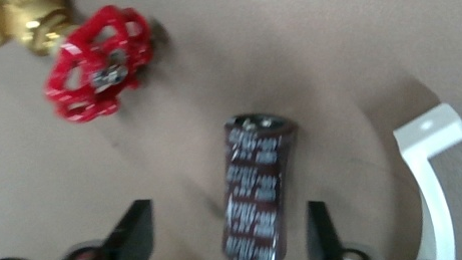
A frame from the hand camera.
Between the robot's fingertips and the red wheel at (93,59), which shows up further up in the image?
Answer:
The red wheel at (93,59).
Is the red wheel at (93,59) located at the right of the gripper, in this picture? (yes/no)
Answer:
No.
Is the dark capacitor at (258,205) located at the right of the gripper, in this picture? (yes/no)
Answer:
Yes.
